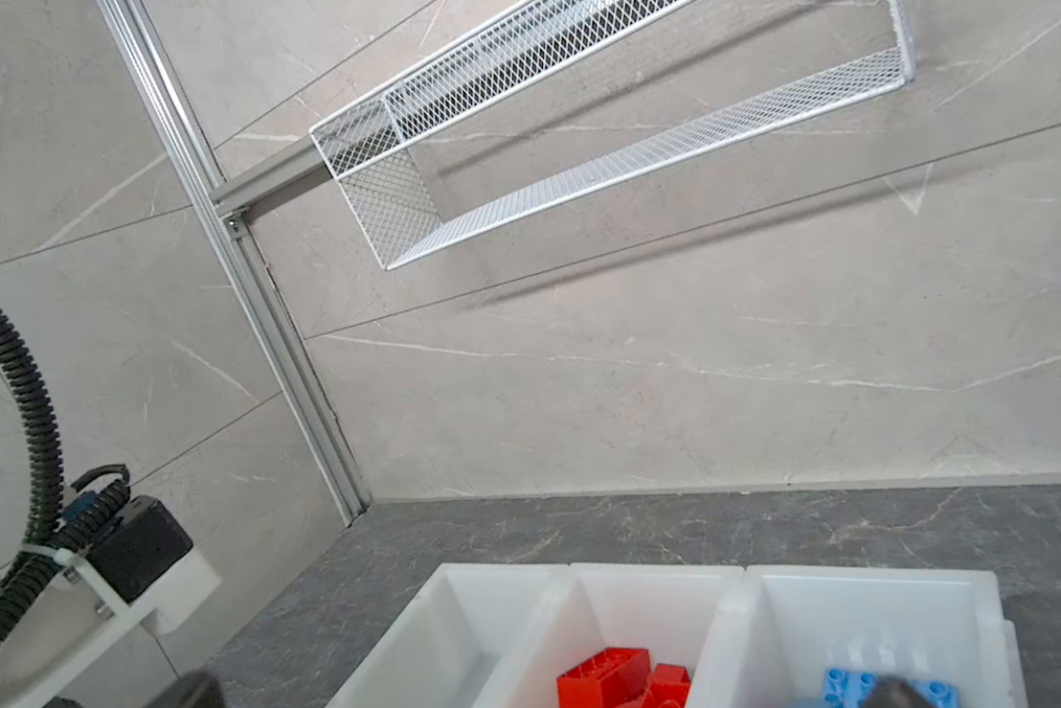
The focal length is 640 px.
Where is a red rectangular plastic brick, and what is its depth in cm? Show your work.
Pixel: (606, 680)
Edges: (558, 702), (650, 659)
Span in the image = √((650 - 558)² + (702 - 659)²) = 102 px
Real span ≈ 6.5 cm
Distance = focal length × real span / span in the image = 640 × 6.5 / 102 = 40.8 cm
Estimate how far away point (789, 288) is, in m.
0.528
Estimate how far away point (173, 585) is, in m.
0.260
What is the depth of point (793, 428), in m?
0.569
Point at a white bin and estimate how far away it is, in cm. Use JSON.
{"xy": [460, 673], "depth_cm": 48.7}
